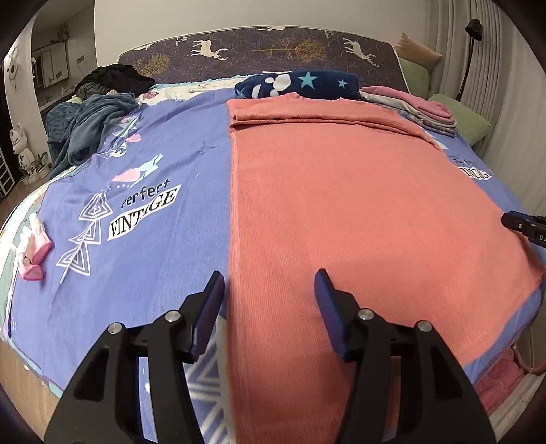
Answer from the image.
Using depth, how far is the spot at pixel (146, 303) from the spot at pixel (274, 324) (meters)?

approx. 0.102 meters

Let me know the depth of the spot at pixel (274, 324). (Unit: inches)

approx. 4.0 inches

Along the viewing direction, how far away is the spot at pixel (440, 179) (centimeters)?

approx. 20.0 centimeters

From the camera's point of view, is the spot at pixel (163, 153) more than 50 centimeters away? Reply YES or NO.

NO

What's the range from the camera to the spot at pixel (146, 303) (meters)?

approx. 0.133 meters

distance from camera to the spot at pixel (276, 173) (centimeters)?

approx. 19.5 centimeters

